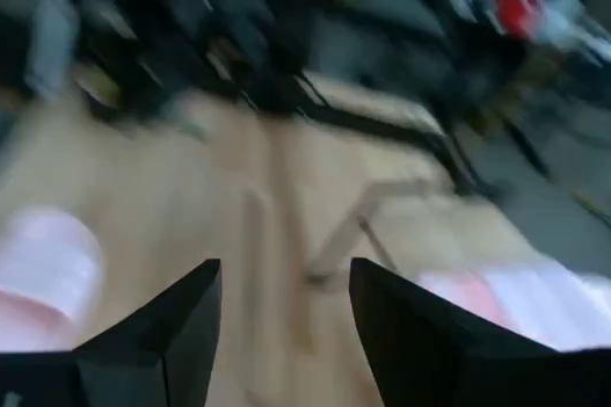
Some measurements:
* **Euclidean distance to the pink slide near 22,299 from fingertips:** 11.7 inches
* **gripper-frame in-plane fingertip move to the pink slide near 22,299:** left: 8.2 inches / down: 4.9 inches
